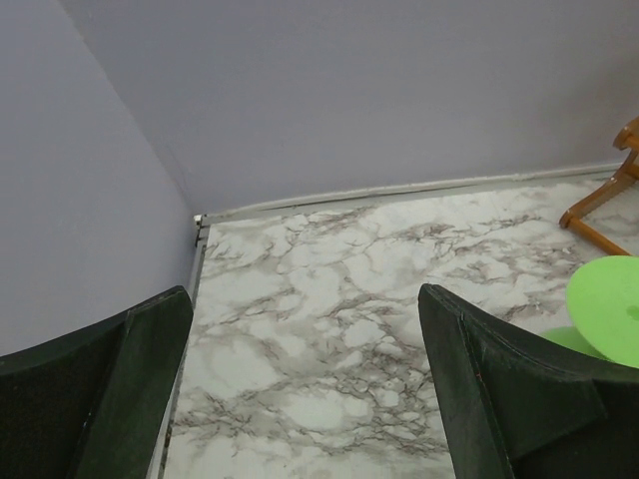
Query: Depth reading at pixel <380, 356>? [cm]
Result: 53.8 centimeters.
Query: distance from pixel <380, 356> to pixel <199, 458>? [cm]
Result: 26.8 centimeters.
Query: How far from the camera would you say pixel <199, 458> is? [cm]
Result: 49.1 centimeters.
